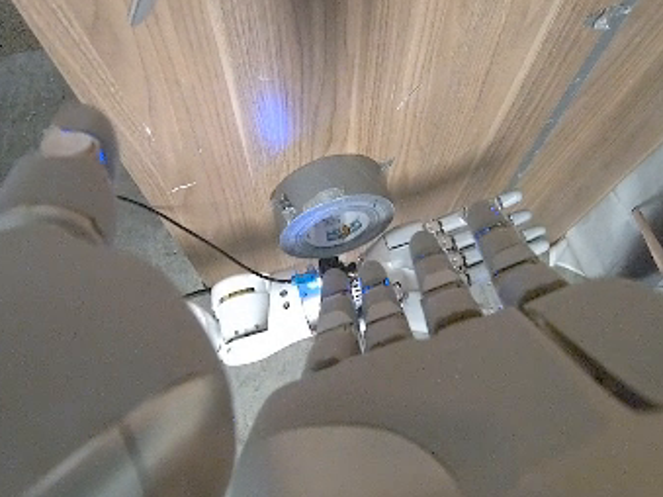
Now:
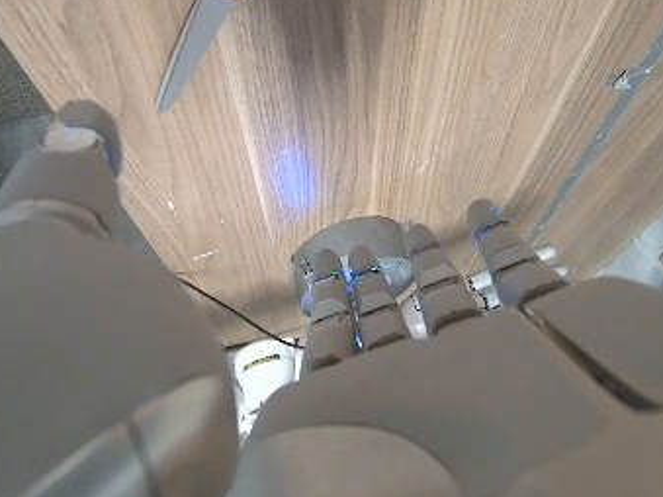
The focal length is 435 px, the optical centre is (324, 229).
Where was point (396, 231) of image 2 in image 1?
[375, 172]
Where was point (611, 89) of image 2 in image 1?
[590, 28]
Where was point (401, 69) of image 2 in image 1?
out of view
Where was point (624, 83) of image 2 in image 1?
[604, 23]
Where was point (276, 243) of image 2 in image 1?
[256, 179]
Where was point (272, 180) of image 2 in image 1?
[251, 109]
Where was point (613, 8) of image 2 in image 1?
out of view
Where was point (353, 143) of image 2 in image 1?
[332, 73]
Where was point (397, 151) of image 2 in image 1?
[377, 84]
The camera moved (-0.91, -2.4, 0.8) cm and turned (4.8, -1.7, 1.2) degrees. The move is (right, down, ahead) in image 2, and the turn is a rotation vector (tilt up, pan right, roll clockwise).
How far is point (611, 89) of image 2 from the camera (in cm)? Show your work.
Same point in image 1: (590, 28)
Lens distortion: small, but non-square pixels can throw off triangulation
Estimated depth ≈ 41.1 cm
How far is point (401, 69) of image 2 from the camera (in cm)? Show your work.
Same point in image 1: out of view, so can't triangulate
Estimated depth ≈ 32.0 cm
